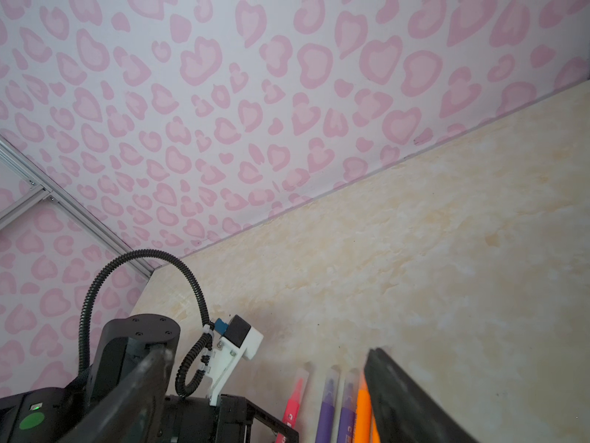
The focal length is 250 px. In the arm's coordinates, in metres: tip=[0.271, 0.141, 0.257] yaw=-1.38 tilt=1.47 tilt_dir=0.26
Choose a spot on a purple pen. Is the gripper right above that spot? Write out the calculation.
Purple pen: pixel (346, 428)
Going straight down, the gripper lands: below the image
Error right in the image ≈ -0.050 m
Error up in the image ≈ 0.056 m
Image right, in the arm's axes = (cos(yaw), sin(yaw)) = (cos(-1.38), sin(-1.38)) = (0.190, -0.982)
Image up, in the arm's axes = (-sin(yaw), cos(yaw)) = (0.982, 0.190)
Move = error right · image right + error up · image up = -0.050 · (0.190, -0.982) + 0.056 · (0.982, 0.190) = (0.045, 0.060) m
New position = tip + move = (0.271, 0.141) + (0.045, 0.060) = (0.316, 0.201) m
Distance to move = √(0.045² + 0.060²) = 0.075 m
Lined up (within 0.02 m)? 0.075 ≥ 0.02, so no
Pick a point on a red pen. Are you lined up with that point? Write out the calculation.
Red pen: pixel (301, 374)
Going straight down, the gripper lands: below the image
Error right in the image ≈ -0.098 m
Error up in the image ≈ 0.125 m
Image right, in the arm's axes = (cos(yaw), sin(yaw)) = (cos(-1.38), sin(-1.38)) = (0.190, -0.982)
Image up, in the arm's axes = (-sin(yaw), cos(yaw)) = (0.982, 0.190)
Move = error right · image right + error up · image up = -0.098 · (0.190, -0.982) + 0.125 · (0.982, 0.190) = (0.104, 0.120) m
New position = tip + move = (0.271, 0.141) + (0.104, 0.120) = (0.375, 0.261) m
Distance to move = √(0.104² + 0.120²) = 0.159 m
Lined up (within 0.02 m)? 0.159 ≥ 0.02, so no
